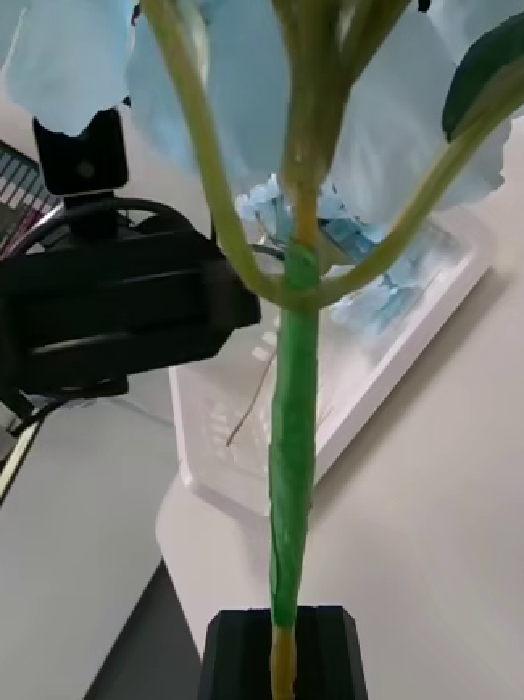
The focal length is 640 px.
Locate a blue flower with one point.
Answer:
[313, 228]

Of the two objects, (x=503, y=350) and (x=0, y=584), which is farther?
(x=0, y=584)

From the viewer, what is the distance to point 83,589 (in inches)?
100.00

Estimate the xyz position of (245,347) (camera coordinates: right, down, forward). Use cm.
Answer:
(-2.1, -0.4, 83.1)

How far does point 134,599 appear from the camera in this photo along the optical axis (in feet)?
8.669

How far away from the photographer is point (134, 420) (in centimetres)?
245.3

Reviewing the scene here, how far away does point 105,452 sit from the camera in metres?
2.433

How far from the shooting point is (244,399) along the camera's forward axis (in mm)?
818

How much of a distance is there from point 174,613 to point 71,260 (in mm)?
2373

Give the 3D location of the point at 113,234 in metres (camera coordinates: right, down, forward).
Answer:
(-0.075, -0.059, 0.318)

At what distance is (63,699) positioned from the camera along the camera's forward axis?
262.9cm

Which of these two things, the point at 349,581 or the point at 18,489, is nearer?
the point at 349,581

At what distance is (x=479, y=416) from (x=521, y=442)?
0.050m

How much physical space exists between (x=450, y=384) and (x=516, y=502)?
132 mm

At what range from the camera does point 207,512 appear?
833 mm

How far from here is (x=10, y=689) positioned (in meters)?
2.521

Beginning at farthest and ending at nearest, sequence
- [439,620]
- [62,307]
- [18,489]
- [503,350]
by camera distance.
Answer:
[18,489] → [503,350] → [439,620] → [62,307]

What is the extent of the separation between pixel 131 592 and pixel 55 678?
433mm
